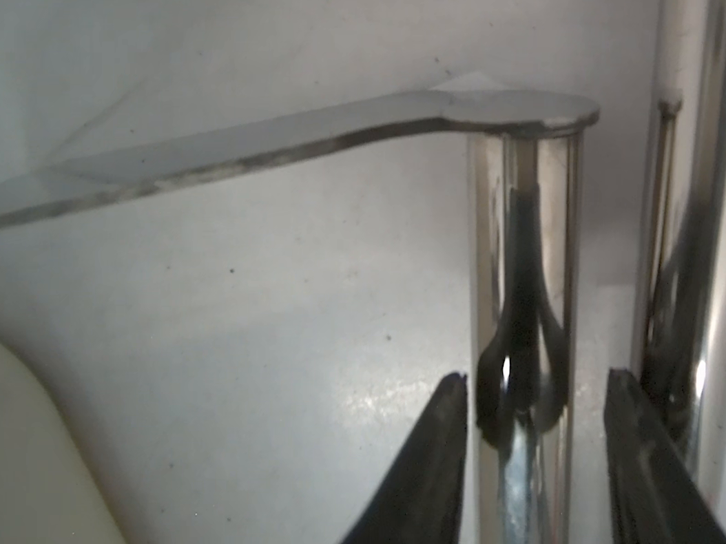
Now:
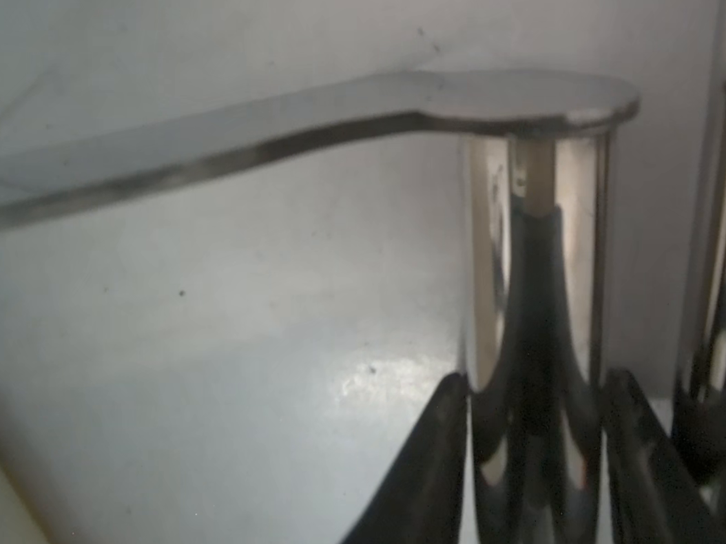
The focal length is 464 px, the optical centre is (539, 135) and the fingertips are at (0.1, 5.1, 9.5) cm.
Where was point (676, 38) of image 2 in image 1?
[628, 67]
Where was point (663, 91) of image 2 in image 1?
[621, 109]
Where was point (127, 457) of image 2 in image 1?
[175, 416]
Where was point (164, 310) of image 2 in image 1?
[216, 285]
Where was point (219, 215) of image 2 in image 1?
[266, 205]
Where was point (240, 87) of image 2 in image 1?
[290, 101]
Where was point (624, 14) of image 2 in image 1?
[590, 48]
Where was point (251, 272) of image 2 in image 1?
[291, 253]
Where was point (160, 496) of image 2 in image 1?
[201, 452]
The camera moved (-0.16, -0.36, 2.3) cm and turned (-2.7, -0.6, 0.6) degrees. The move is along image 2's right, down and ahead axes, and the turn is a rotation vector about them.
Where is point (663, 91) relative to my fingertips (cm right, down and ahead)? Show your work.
Match in image 1: (621, 109)
Lens distortion: small
With the camera's turn undone = (621, 109) rotated by (2.7, 0.6, -0.6) degrees = (626, 86)
Disparity in x = 626 - 663 = -37 px
Pixels from centre = 626 - 539 = 87 px
Depth = (focal length × move right - pixels from centre × move ahead) / disparity = (464 × (-0.16) - 87 × 2.3) / (-37) = (-74.24 - 200.1) / (-37) = -274.34 / (-37) = 7.4 cm
Right of the camera = (x - centre x) × depth / focal length = (663 - 539) × 7.4 / 464 = 2.0 cm
Down from the camera = (y - centre y) × depth / focal length = (91 - 135) × 7.4 / 464 = -0.7 cm
Offset = (right, down, depth) - fingertips = (2.0, -0.7, 7.4) - (0.1, 5.1, 9.5) = (1.9, -5.8, -2.1) cm
Between the fingers? no
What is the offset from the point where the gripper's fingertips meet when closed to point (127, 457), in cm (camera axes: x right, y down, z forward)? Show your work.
Match in image 1: (175, 416)
Lens distortion: small
With the camera's turn undone = (175, 416) rotated by (2.7, 0.6, -0.6) degrees = (195, 388)
Disparity in y = 388 - 457 = -69 px
Pixels from centre = 388 - 135 = 253 px
Depth = (focal length × move down - pixels from centre × move ahead) / disparity = (464 × (-0.36) - 253 × 2.3) / (-69) = (-167.04 - 581.9) / (-69) = -748.94 / (-69) = 10.9 cm
Right of the camera ≈ -9.7 cm
Down from the camera ≈ 7.1 cm
Offset = (right, down, depth) - fingertips = (-9.7, 7.1, 10.9) - (0.1, 5.1, 9.5) = (-9.8, 2.0, 1.4) cm
Between the fingers? no
